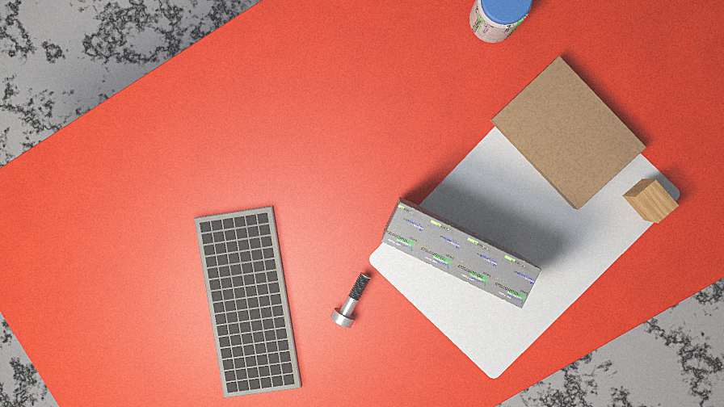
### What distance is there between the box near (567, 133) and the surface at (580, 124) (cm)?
2

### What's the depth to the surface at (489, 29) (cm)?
88

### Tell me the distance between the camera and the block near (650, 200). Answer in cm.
90

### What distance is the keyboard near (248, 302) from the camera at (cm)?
98

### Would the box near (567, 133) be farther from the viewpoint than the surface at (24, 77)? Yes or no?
no

